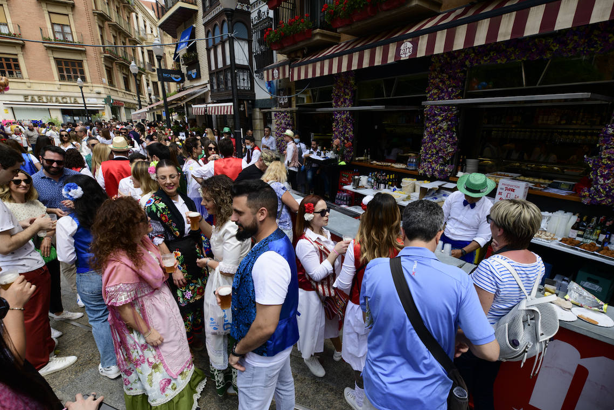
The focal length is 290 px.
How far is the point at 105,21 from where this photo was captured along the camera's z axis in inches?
1423

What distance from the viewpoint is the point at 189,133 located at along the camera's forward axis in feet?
50.4

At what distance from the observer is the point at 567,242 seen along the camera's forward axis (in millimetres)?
4121

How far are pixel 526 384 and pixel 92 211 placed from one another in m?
4.00

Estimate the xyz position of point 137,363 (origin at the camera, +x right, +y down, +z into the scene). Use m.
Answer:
(-1.28, 1.22, 2.23)

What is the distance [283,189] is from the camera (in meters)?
3.91

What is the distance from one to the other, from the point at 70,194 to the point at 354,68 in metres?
6.83

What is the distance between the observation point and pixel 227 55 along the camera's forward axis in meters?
18.4

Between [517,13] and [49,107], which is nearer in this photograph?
[517,13]

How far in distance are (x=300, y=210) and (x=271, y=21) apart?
13.1m

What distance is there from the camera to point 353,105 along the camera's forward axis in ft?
30.3

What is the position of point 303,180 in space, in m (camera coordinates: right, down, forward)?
(-0.08, -0.84, 10.06)

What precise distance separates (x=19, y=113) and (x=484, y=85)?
40.1 meters

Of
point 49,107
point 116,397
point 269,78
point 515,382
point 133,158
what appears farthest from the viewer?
point 49,107

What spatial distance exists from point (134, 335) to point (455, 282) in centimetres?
226

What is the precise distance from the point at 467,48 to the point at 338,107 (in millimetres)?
4387

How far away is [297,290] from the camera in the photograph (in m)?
1.90

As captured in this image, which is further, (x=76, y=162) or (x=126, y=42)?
(x=126, y=42)

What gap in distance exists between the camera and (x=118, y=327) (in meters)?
2.20

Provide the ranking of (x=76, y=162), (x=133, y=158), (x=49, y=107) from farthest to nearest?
(x=49, y=107), (x=133, y=158), (x=76, y=162)

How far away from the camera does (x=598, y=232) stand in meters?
4.16

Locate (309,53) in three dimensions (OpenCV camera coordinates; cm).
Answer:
(16, -548, 1066)

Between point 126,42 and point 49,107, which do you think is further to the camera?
point 126,42
